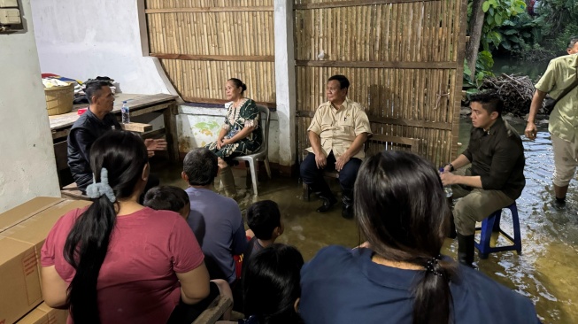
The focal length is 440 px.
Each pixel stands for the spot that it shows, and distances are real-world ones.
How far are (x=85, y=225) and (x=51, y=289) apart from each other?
0.32 meters

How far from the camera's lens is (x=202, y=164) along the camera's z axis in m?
2.75

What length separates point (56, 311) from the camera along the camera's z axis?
2.10 meters

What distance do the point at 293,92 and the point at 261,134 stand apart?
0.61 metres

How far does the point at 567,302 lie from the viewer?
2.88 meters

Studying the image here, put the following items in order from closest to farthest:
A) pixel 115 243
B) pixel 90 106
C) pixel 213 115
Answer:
pixel 115 243 → pixel 90 106 → pixel 213 115

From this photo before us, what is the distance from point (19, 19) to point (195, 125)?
10.6 feet

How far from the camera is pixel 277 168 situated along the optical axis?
5297 millimetres

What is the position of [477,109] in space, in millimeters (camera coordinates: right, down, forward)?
(1355, -379, 3137)

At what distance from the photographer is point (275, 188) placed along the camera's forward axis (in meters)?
4.96

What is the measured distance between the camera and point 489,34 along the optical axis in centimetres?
935

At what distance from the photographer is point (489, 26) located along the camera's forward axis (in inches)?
356

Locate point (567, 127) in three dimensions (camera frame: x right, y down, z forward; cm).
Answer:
(253, -31, 396)

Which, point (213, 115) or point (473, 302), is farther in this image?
point (213, 115)

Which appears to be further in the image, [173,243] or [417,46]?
[417,46]

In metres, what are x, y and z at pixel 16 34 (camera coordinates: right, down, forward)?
(-1.51, -0.70, 2.42)

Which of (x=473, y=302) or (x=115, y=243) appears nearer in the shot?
(x=473, y=302)

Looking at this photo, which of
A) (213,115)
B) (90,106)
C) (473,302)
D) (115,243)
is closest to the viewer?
(473,302)

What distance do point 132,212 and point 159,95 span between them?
169 inches

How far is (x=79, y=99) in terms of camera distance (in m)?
5.33

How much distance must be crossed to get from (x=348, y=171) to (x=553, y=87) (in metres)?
2.02

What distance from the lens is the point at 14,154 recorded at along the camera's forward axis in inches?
99.1

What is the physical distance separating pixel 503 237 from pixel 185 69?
4108 mm
